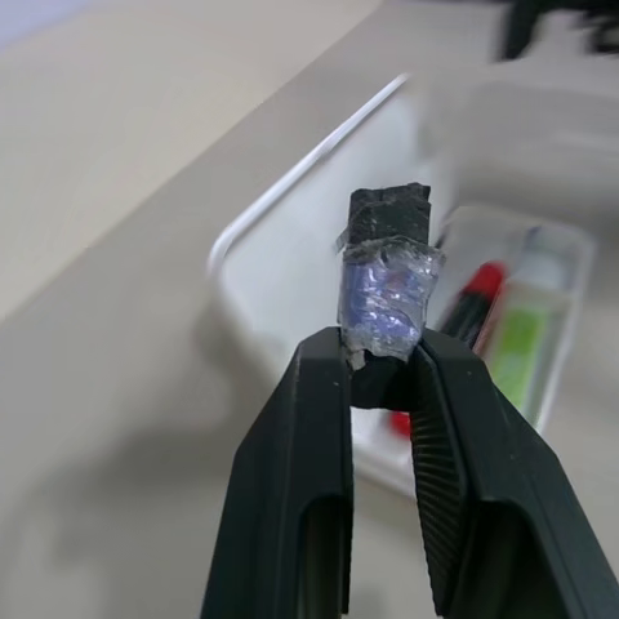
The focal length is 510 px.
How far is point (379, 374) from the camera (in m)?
0.090
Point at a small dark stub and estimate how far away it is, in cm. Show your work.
Location: (383, 276)
Edge pixels: (342, 276), (437, 276)
Apparent span = 437 - 342 = 95 px
True span ≈ 1.8 cm
Depth = focal length × true span / apparent span = 510 × 1.8 / 95 = 9.7 cm
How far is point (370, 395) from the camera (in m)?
0.091
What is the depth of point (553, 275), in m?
0.291
